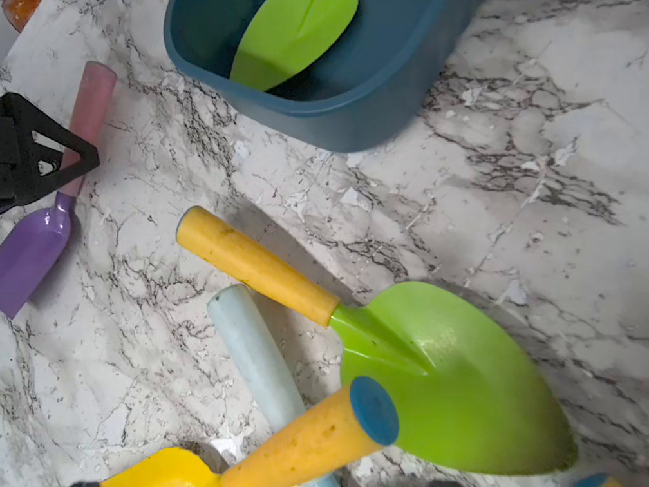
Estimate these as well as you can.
Operator: Please tell me whether pixel (411,78) or pixel (85,8) is farther from the camera.
Robot: Pixel (85,8)
Operator: Tell me how far into the scene pixel (63,342) sits, measured from the camera. Measure in millimeters.
Robot: ~295 mm
Operator: Which object lies further away from the lens, pixel (253,209) or pixel (20,221)?
Robot: Pixel (20,221)
Operator: Order pixel (357,290) and pixel (327,15) by distance to the camera: which is closest?
Robot: Pixel (357,290)
Operator: Next, the distance between pixel (327,15) and pixel (253,209). Measure in millimeters.
Robot: ~125 mm
Operator: Let me check the distance from pixel (63,342) to pixel (20,221). Measure in millimeters.
Robot: ~108 mm
